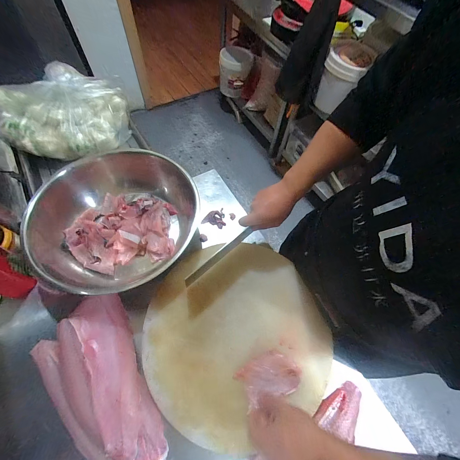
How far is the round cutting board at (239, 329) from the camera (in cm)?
50.5
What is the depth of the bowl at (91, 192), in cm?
57.1
